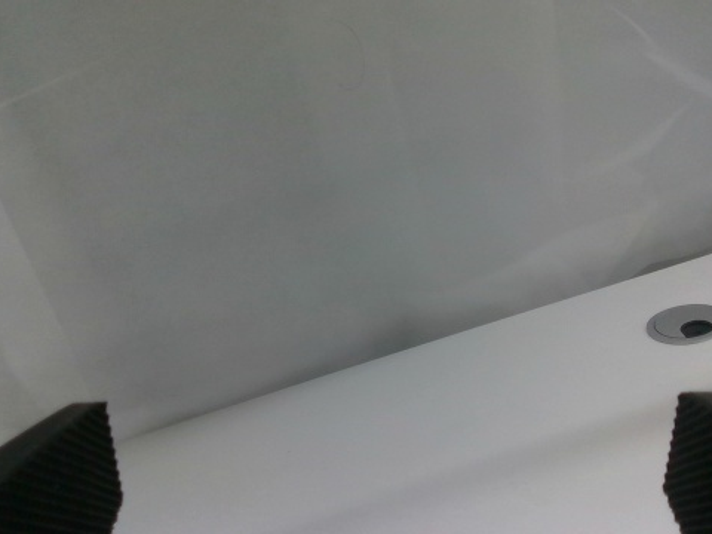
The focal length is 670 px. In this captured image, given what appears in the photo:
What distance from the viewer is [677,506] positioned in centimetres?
11.8

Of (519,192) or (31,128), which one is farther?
(519,192)

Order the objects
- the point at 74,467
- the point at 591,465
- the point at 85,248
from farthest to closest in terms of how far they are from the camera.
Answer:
the point at 85,248 → the point at 591,465 → the point at 74,467

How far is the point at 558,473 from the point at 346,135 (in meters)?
0.315

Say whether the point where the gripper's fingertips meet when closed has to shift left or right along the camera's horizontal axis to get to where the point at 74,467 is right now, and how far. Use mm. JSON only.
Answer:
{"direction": "left", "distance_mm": 51}

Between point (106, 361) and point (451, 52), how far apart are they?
1.338ft

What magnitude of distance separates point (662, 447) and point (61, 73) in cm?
50.4

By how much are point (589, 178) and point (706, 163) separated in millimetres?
118

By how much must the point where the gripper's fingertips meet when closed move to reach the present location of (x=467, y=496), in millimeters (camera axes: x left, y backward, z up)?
(-61, -301, -112)

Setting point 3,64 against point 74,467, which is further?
point 3,64

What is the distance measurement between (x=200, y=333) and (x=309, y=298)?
103 millimetres

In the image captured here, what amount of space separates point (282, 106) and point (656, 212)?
367 millimetres

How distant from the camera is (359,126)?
1.866 feet

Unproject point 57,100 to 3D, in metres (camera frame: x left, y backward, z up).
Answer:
(0.234, -0.534, 0.131)

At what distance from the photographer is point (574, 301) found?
60.2 cm

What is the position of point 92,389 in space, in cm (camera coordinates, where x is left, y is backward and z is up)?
(24.1, -62.3, -11.2)

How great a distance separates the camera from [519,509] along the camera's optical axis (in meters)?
0.396

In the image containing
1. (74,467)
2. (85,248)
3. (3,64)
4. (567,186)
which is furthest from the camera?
(567,186)

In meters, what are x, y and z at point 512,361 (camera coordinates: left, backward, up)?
(-0.127, -0.543, -0.077)

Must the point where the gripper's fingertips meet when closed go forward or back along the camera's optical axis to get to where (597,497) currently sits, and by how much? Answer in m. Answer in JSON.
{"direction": "forward", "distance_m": 0.268}

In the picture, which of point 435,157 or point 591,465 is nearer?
point 591,465

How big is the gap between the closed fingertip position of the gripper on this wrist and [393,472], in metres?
0.362

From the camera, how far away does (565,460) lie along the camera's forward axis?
42.2 cm

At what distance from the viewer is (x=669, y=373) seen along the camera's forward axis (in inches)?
18.53

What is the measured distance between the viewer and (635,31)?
581mm

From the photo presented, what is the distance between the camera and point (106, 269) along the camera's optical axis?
58.4 cm

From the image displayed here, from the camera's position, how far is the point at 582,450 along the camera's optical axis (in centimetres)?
42.7
